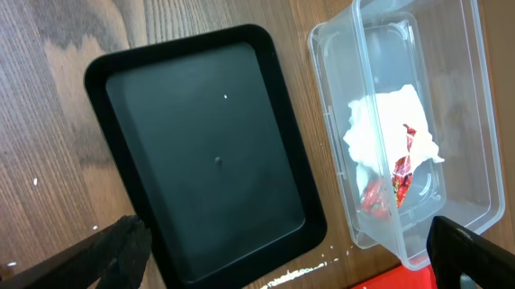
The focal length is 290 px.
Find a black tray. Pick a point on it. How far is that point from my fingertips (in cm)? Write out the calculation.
Where the fingertips would meet: pixel (285, 230), depth ≈ 9.5 cm
Black tray: pixel (189, 94), depth ≈ 32.4 cm
Forward = object depth − fingertip depth = 32.4 − 9.5 = 22.9 cm
Right of the fingertips ≈ -10.9 cm
Down from the fingertips ≈ -7.0 cm
Straight-line distance = √(forward² + right² + down²) = √(22.9² + (-10.9)² + (-7.0)²) = 26.3 cm
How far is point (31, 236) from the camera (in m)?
0.27
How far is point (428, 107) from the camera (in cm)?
45.2
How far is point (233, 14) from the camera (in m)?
0.34
